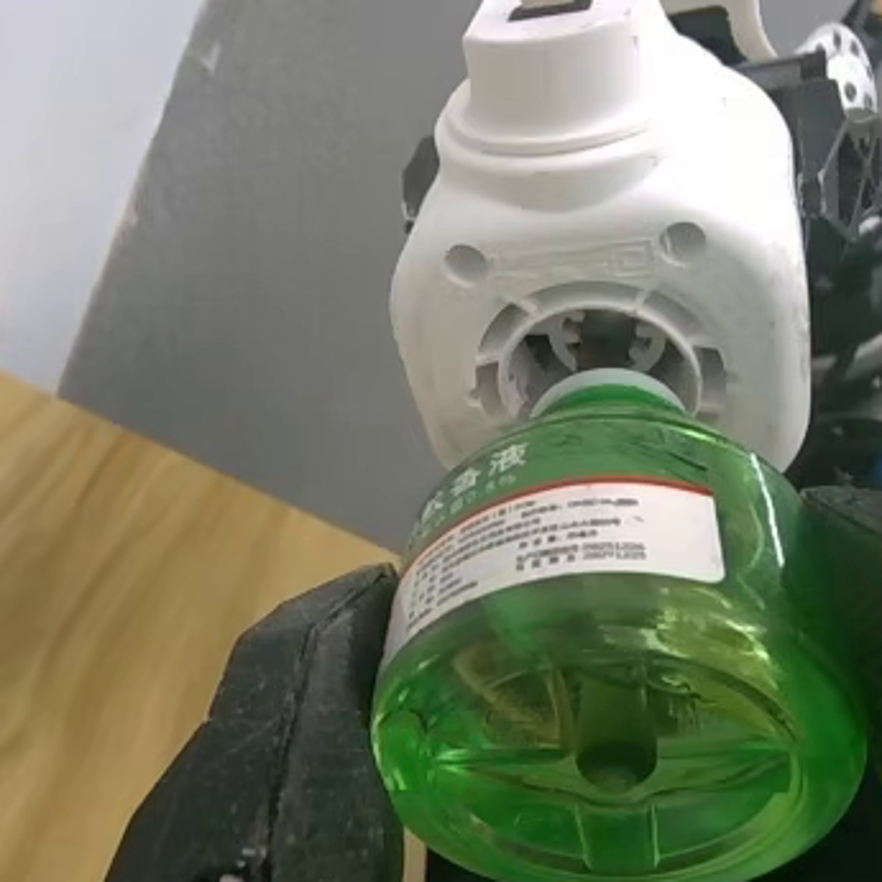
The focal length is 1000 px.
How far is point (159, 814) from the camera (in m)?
0.067
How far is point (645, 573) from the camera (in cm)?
8.0
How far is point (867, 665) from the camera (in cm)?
8.3
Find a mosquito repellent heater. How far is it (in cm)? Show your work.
Location: (604, 277)
Endpoints: (417, 208), (798, 208)
Apparent size = 798 − 417 = 381 px
True size ≈ 4.7 cm
Depth = focal length × true size ÷ apparent size = 1000 × 4.7 ÷ 381 = 12.3 cm
